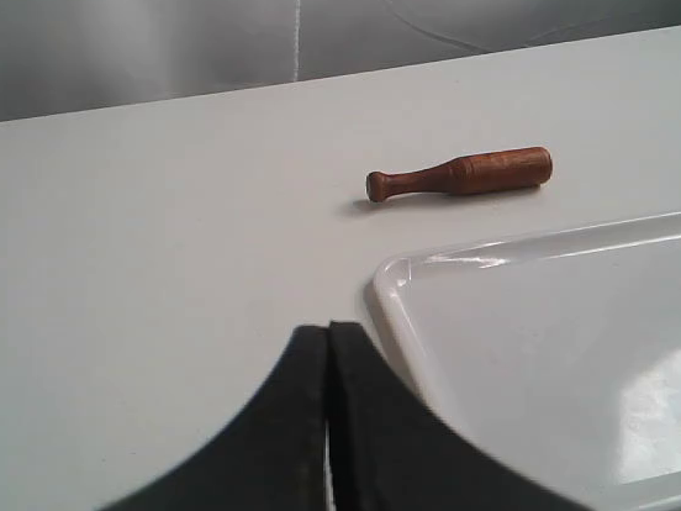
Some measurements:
How far from the camera would you say the surface at (661, 45) is? Report lengths in centimetres.
63.6 cm
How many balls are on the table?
There are no balls on the table.
Checking: how far is the surface at (516, 136) from my camera right now? Report lengths in centimetres.
50.9 cm
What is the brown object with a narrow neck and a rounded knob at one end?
It looks like a wooden pestle or muddler.
is the pestle @ (462, 173) behind the tray @ (570, 332) depth-wise
yes
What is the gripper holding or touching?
Nothing that can be seen.
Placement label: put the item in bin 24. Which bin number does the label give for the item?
Bin 24
